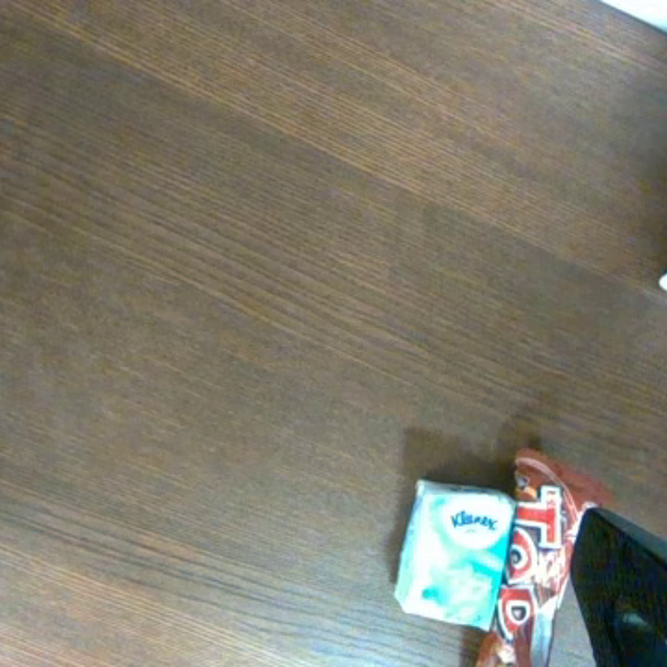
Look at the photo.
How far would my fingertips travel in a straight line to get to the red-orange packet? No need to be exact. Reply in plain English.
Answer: The separation between the fingertips and the red-orange packet measures 29 cm.
